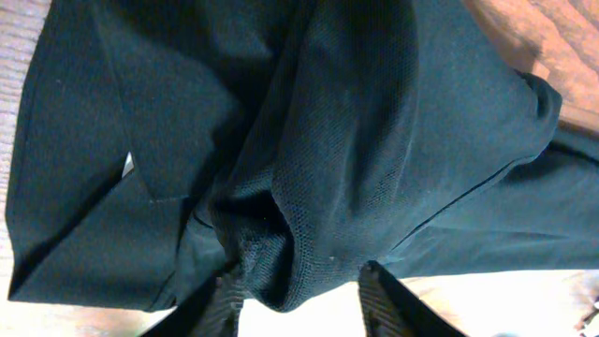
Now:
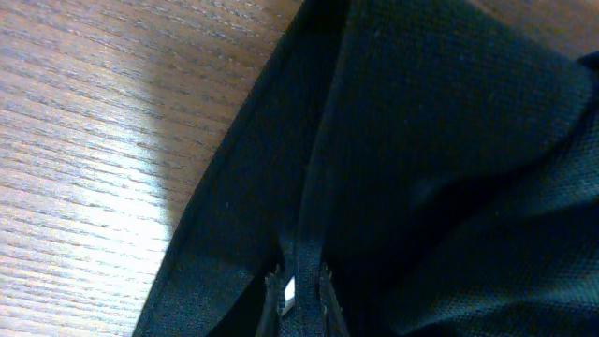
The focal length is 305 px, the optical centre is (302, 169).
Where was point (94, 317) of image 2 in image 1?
out of view
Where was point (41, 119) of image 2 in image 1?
out of view
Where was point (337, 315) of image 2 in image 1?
on the gripper
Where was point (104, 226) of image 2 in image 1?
out of view
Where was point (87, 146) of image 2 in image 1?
out of view
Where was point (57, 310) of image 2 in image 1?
out of view
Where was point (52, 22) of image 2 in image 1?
out of view
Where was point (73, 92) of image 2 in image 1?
out of view
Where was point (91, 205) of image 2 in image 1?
out of view
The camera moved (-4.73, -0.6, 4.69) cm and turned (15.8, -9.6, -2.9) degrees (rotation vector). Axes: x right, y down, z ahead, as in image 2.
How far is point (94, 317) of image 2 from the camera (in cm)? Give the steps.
Same point in image 1: out of view, so can't triangulate
Depth by eye ≈ 9.7 cm
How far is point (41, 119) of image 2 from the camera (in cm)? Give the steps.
Same point in image 1: out of view, so can't triangulate
Depth by eye ≈ 7.5 cm
